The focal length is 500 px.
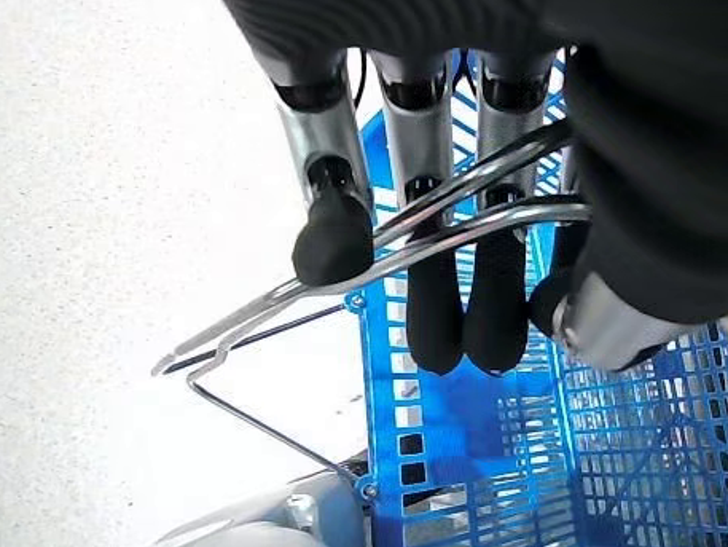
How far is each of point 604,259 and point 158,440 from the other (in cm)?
59.8

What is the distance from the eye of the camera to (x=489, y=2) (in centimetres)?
6.5

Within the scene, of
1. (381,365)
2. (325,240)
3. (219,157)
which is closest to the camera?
(325,240)

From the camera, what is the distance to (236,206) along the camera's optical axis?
0.68 meters

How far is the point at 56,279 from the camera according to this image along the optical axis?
60.7 cm

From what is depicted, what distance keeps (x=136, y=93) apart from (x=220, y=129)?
105mm

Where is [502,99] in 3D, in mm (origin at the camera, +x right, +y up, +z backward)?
(31, 38, -113)

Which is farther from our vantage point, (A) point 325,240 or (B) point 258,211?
(B) point 258,211

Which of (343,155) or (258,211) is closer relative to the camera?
(343,155)

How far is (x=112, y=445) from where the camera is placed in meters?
0.56

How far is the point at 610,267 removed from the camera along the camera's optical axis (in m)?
0.07

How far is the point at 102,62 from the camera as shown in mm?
705

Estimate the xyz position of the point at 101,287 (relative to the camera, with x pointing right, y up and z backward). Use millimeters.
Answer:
(-296, -20, -614)

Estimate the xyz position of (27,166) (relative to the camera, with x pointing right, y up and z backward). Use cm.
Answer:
(-38.1, 11.8, -64.3)

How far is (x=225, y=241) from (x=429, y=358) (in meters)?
0.56

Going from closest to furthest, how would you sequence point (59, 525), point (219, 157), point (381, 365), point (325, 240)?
point (325, 240) → point (381, 365) → point (59, 525) → point (219, 157)

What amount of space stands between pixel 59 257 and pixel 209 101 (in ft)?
0.89

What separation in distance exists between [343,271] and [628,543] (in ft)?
1.42

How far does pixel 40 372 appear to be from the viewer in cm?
57.3

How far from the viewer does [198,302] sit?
0.63 meters

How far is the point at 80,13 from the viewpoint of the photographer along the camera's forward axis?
72.2cm

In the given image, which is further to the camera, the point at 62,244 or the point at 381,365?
the point at 62,244

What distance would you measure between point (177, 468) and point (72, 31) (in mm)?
556
